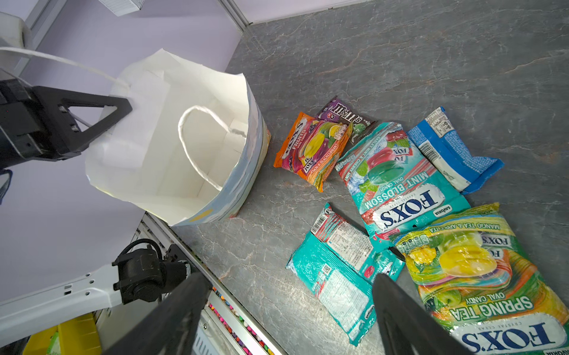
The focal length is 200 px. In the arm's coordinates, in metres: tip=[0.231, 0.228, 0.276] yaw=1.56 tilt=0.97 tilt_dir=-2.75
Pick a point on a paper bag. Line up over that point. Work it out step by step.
Paper bag: at (148, 172)
Going straight down, the gripper lands at: (372, 271)
Error right in the image ≈ -0.261 m
Error up in the image ≈ 0.122 m
Image right, in the arm's axes = (cos(yaw), sin(yaw)) = (cos(1.56), sin(1.56)) = (0.011, 1.000)
Image up, in the arm's axes = (-sin(yaw), cos(yaw)) = (-1.000, 0.011)
Move = error right × image right + error up × image up = -0.261 × (0.011, 1.000) + 0.122 × (-1.000, 0.011) = (-0.125, -0.260) m
Target = tip + move = (0.231, 0.228) + (-0.125, -0.260) = (0.106, -0.032) m
Distance to move = √((-0.125)² + (-0.260)²) = 0.288 m
Lined up before the move (within 0.02 m)? 0.288 ≥ 0.02, so no
